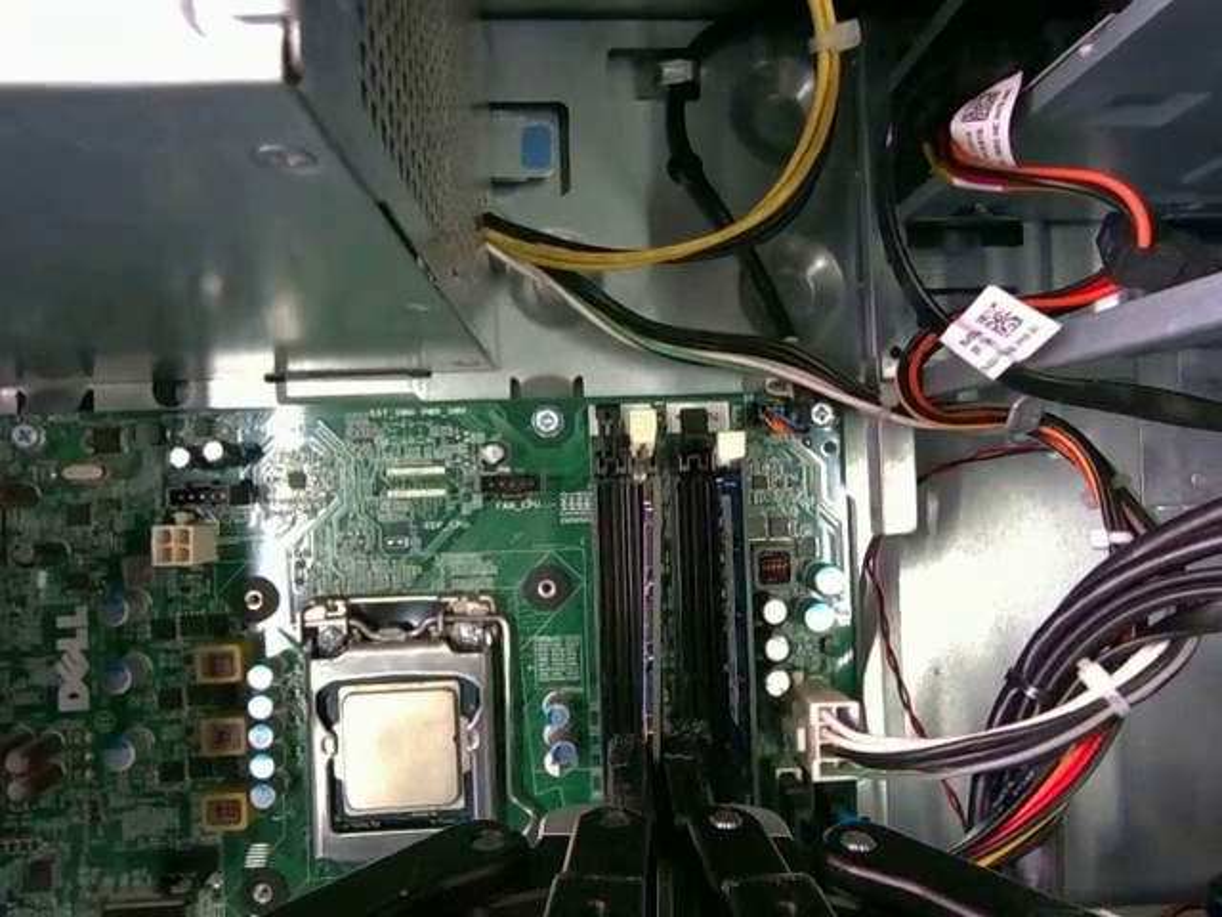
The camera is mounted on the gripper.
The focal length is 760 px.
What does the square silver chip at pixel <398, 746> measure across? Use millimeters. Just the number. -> 30
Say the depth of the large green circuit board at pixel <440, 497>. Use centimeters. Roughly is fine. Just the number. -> 20
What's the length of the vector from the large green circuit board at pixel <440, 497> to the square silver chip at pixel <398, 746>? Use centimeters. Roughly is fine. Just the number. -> 6
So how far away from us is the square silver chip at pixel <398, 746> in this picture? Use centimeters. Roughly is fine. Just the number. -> 19
